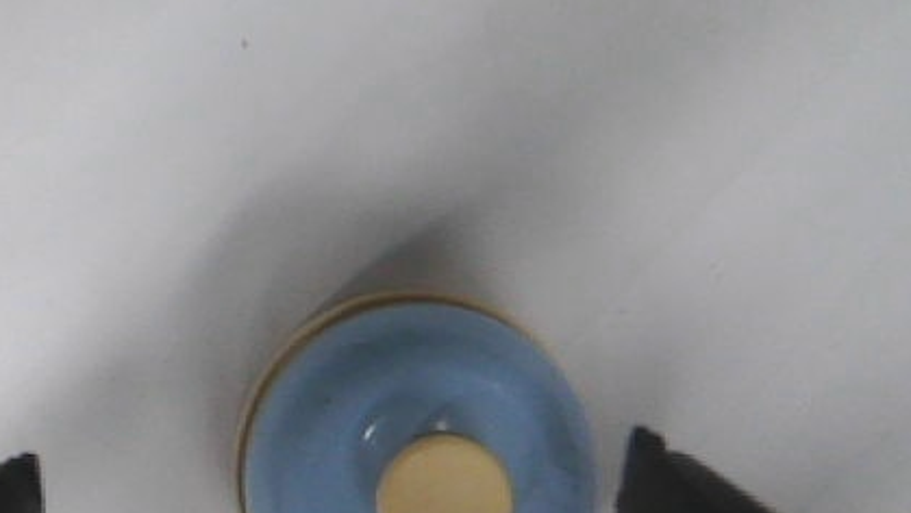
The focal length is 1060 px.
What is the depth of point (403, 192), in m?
0.199
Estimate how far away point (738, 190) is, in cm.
20.1
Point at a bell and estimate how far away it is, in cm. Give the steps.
Location: (416, 483)
Endpoints: (240, 478), (594, 478)
Apparent span = 594 - 240 = 354 px
Physical span ~ 5.6 cm
Distance = focal length * physical span / apparent span = 1060 * 5.6 / 354 = 16.8 cm
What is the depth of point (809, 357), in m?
0.201
